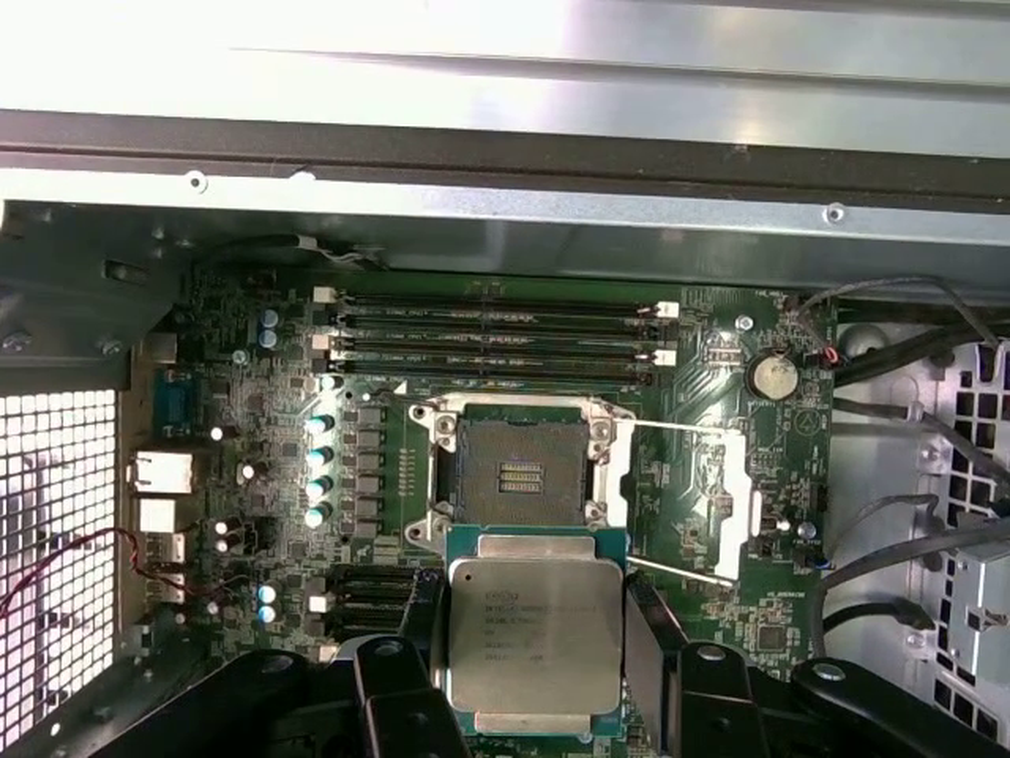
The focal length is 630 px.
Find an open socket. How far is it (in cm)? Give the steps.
Position in the image: (513, 474)
Opposite edges: (430, 472), (622, 477)
Apparent span = √((622 − 430)² + (477 − 472)²) = 192 px
Physical span ≈ 8.6 cm
Depth = focal length × physical span ÷ apparent span = 630 × 8.6 ÷ 192 = 28.2 cm
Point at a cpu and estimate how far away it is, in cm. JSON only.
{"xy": [535, 640], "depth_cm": 15.1}
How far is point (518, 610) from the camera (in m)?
0.151
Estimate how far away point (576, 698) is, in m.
0.151
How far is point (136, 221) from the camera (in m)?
0.197
